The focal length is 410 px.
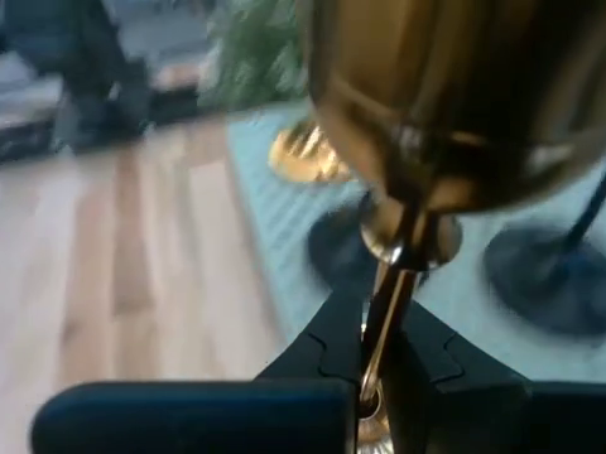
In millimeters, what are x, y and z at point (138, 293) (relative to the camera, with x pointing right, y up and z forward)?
(-152, -61, 388)

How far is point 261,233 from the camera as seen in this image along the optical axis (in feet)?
0.777

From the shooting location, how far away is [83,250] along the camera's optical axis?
1.423ft

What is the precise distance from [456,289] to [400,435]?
13.5 cm

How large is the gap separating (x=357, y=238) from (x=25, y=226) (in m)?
0.422

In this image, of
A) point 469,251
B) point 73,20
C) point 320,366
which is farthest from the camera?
point 73,20

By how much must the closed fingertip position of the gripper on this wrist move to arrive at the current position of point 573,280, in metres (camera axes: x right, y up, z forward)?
(0.101, -0.005, 0.064)

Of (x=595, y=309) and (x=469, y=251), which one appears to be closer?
(x=595, y=309)

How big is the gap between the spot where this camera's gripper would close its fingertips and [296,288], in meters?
0.103

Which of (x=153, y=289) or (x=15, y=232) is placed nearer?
(x=153, y=289)

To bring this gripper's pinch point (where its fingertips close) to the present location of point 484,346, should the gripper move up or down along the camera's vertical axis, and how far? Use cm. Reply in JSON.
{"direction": "down", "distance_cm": 3.4}

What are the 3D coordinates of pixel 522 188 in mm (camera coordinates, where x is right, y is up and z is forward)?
(30, 5, 55)

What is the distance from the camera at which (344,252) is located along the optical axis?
8.04 inches

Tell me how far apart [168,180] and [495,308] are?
0.403 m

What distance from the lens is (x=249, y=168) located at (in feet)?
0.909

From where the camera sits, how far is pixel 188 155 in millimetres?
521

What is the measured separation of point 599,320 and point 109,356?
347 millimetres

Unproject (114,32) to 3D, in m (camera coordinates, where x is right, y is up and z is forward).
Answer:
(-0.227, 0.236, 0.509)

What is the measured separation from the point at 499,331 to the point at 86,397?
0.596 ft

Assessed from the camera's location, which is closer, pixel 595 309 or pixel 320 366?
pixel 320 366

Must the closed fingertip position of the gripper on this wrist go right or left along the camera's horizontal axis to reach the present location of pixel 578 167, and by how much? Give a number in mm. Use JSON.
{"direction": "right", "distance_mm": 21}

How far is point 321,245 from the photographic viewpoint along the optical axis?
0.701ft

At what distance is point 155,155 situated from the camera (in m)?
0.529

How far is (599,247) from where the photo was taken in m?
0.180

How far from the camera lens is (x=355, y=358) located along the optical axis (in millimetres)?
65

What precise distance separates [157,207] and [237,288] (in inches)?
6.03

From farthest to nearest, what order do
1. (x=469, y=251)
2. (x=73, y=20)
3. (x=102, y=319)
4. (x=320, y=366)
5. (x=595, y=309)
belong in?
(x=73, y=20) > (x=102, y=319) > (x=469, y=251) > (x=595, y=309) > (x=320, y=366)
